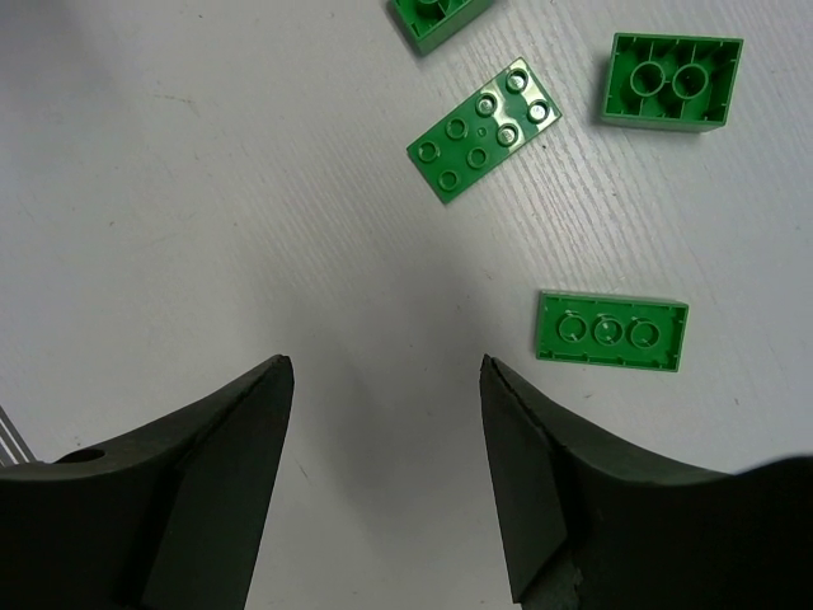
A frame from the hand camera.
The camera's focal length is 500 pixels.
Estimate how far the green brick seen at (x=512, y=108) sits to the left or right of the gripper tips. The left-right offset of the green brick seen at (x=512, y=108) with respect to the end effector is 5.2cm to the right.
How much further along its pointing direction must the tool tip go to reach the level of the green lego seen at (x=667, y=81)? The approach depth from the fingertips to the green lego seen at (x=667, y=81) is about 11.5cm.
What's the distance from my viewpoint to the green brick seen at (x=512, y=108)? The green brick seen at (x=512, y=108) has a depth from the camera of 21.7cm.
